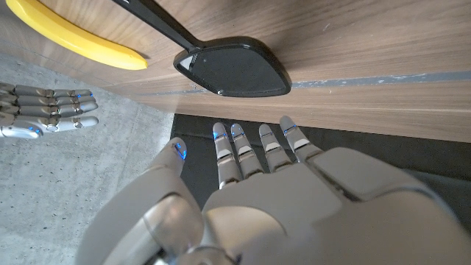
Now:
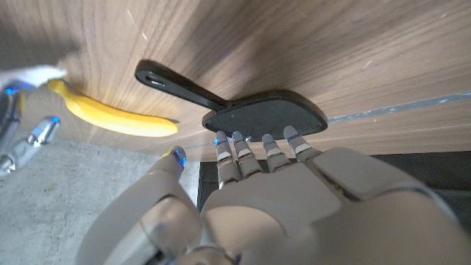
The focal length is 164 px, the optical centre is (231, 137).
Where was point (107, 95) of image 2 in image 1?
[61, 2]
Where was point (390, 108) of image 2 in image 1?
[342, 81]
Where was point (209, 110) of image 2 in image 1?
[181, 49]
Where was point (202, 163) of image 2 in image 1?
[177, 115]
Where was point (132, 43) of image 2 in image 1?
out of view
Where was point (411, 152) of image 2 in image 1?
[356, 130]
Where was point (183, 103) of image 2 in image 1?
[153, 34]
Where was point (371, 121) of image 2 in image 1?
[327, 91]
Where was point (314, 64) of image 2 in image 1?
[281, 15]
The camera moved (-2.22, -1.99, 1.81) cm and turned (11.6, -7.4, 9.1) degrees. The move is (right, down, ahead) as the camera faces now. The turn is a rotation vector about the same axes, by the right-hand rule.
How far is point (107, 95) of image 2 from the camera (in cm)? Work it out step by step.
Match in image 1: (61, 2)
Lens distortion: small, but non-square pixels can throw off triangulation
Depth ≈ 25.2 cm
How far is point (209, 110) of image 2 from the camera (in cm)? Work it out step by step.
Match in image 1: (181, 49)
Lens distortion: small, but non-square pixels can throw off triangulation
Depth ≈ 26.2 cm
